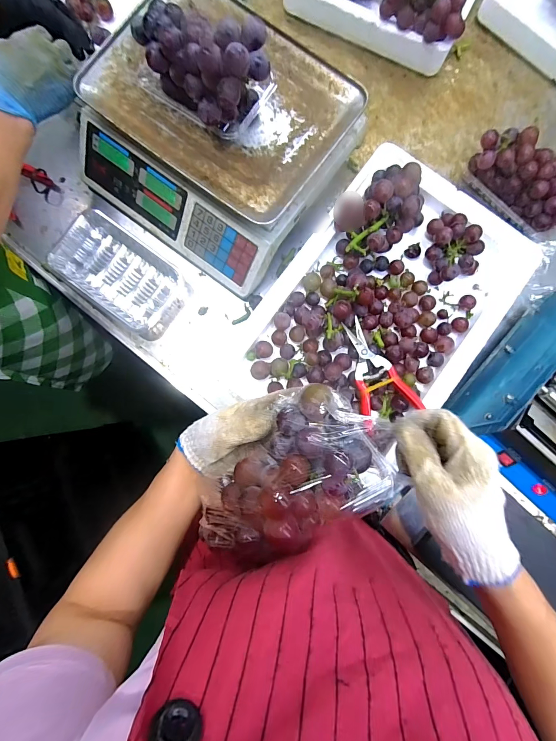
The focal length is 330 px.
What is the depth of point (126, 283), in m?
0.493
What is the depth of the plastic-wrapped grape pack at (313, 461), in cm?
26.5
